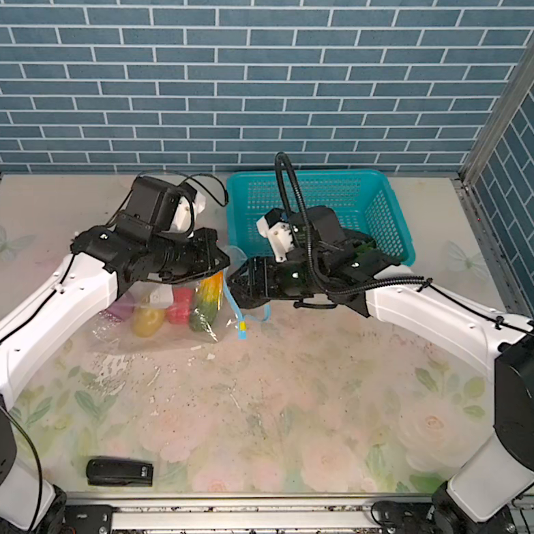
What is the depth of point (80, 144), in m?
1.197
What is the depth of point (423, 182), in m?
1.232
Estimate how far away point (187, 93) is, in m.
1.089
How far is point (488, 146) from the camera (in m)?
1.190
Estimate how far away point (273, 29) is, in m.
0.976
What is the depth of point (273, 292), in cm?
77.8
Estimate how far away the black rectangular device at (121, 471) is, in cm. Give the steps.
Real size ≈ 10.4 cm
Edges: (87, 471), (155, 471)
Apparent size = 155 - 87 = 68 px
Focal length ≈ 500 px
Distance = focal length × real size / apparent size = 500 × 10.4 / 68 = 76.5 cm
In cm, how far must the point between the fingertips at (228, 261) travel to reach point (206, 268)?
11.1
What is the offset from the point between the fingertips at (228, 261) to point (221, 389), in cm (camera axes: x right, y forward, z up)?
-1.0, 8.9, -23.5
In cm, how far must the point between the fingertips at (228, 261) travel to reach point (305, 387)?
29.1
